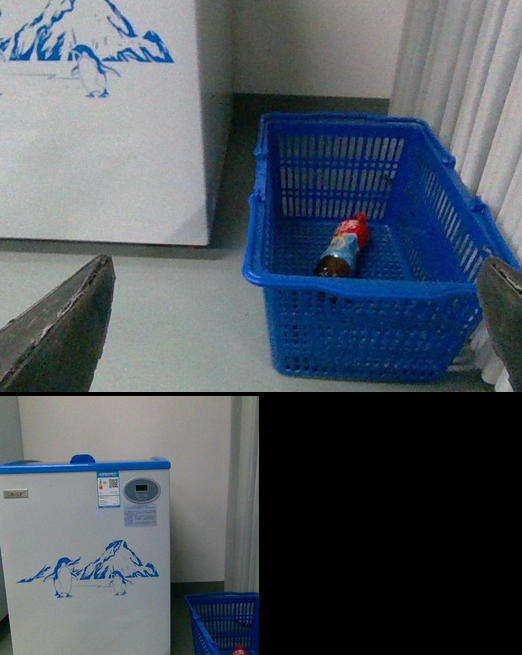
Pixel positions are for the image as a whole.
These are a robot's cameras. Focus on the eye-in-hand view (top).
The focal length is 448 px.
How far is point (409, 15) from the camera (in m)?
0.969
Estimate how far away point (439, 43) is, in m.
0.789
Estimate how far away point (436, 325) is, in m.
0.565
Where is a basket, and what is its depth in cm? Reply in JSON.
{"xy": [367, 337], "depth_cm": 59.9}
